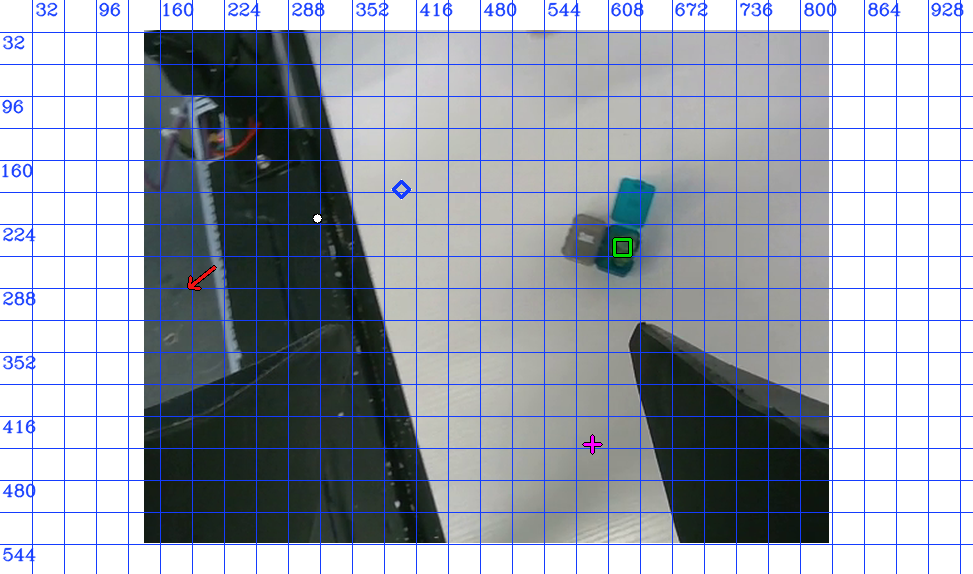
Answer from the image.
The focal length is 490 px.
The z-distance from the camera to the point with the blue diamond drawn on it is 18.9 in.
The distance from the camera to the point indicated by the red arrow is 19.8 in.
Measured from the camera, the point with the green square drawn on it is 15.7 in away.
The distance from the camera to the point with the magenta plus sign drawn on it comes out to 15.2 in.
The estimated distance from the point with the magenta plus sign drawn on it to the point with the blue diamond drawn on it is 11.4 in.
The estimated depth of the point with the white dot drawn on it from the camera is 19.2 in.
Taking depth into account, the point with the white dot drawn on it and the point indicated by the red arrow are 6.1 in apart.
